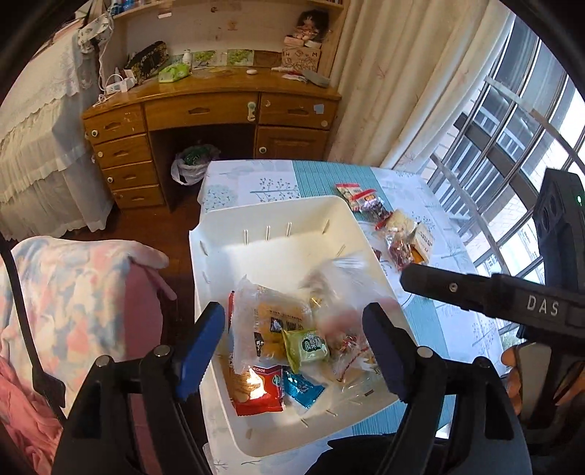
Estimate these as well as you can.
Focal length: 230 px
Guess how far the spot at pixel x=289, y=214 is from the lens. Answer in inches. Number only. 14.3
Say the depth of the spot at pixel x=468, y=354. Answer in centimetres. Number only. 32.4
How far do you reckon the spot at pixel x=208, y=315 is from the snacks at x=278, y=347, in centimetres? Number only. 13.2
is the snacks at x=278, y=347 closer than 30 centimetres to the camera Yes.
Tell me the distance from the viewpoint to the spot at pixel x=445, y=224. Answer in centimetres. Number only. 52.8
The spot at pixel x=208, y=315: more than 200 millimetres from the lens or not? No.
